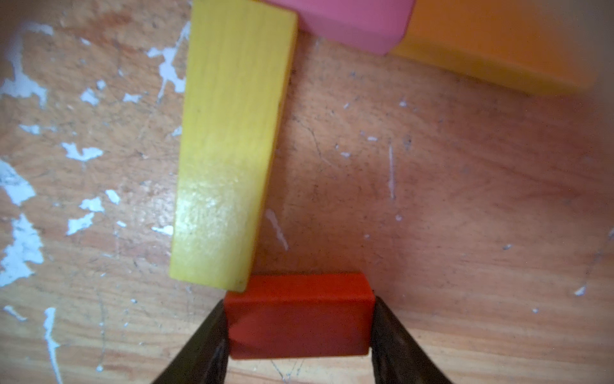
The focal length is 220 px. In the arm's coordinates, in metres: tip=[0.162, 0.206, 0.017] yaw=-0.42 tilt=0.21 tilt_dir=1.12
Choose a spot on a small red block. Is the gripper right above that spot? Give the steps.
Small red block: at (299, 299)
Going straight down, the gripper lands at: (302, 311)
Error right in the picture ~ -0.001 m
Error up in the picture ~ 0.013 m
Picture right, in the arm's axes = (cos(yaw), sin(yaw)) = (cos(-0.42), sin(-0.42)) = (0.913, -0.408)
Picture up, in the arm's axes = (-sin(yaw), cos(yaw)) = (0.408, 0.913)
Move = error right * picture right + error up * picture up = -0.001 * (0.913, -0.408) + 0.013 * (0.408, 0.913) = (0.004, 0.012) m
Goal = tip + move = (0.162, 0.206) + (0.004, 0.012) = (0.166, 0.218) m
Distance to move = sqrt(0.004**2 + 0.012**2) = 0.013 m
Lined up (within 0.02 m)? 0.013 < 0.02, so yes
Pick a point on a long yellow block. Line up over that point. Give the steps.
Long yellow block: at (229, 149)
Going straight down, the gripper lands at: (302, 311)
Error right in the picture ~ -0.025 m
Error up in the picture ~ 0.066 m
Picture right, in the arm's axes = (cos(yaw), sin(yaw)) = (cos(-0.42), sin(-0.42)) = (0.913, -0.408)
Picture up, in the arm's axes = (-sin(yaw), cos(yaw)) = (0.408, 0.913)
Move = error right * picture right + error up * picture up = -0.025 * (0.913, -0.408) + 0.066 * (0.408, 0.913) = (0.004, 0.070) m
Goal = tip + move = (0.162, 0.206) + (0.004, 0.070) = (0.166, 0.276) m
Distance to move = sqrt(0.004**2 + 0.070**2) = 0.070 m
Lined up before the move (within 0.02 m)? 0.070 >= 0.02, so no
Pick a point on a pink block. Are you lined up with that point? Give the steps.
Pink block: at (349, 20)
Going straight down, the gripper lands at: (302, 311)
Error right in the picture ~ 0.013 m
Error up in the picture ~ 0.101 m
Picture right, in the arm's axes = (cos(yaw), sin(yaw)) = (cos(-0.42), sin(-0.42)) = (0.913, -0.408)
Picture up, in the arm's axes = (-sin(yaw), cos(yaw)) = (0.408, 0.913)
Move = error right * picture right + error up * picture up = 0.013 * (0.913, -0.408) + 0.101 * (0.408, 0.913) = (0.053, 0.087) m
Goal = tip + move = (0.162, 0.206) + (0.053, 0.087) = (0.215, 0.293) m
Distance to move = sqrt(0.053**2 + 0.087**2) = 0.102 m
Lined up (within 0.02 m)? 0.102 >= 0.02, so no
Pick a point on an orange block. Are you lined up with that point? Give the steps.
Orange block: at (498, 43)
Going straight down, the gripper lands at: (302, 311)
Error right in the picture ~ 0.058 m
Error up in the picture ~ 0.096 m
Picture right, in the arm's axes = (cos(yaw), sin(yaw)) = (cos(-0.42), sin(-0.42)) = (0.913, -0.408)
Picture up, in the arm's axes = (-sin(yaw), cos(yaw)) = (0.408, 0.913)
Move = error right * picture right + error up * picture up = 0.058 * (0.913, -0.408) + 0.096 * (0.408, 0.913) = (0.092, 0.064) m
Goal = tip + move = (0.162, 0.206) + (0.092, 0.064) = (0.254, 0.270) m
Distance to move = sqrt(0.092**2 + 0.064**2) = 0.112 m
Lined up (within 0.02 m)? 0.112 >= 0.02, so no
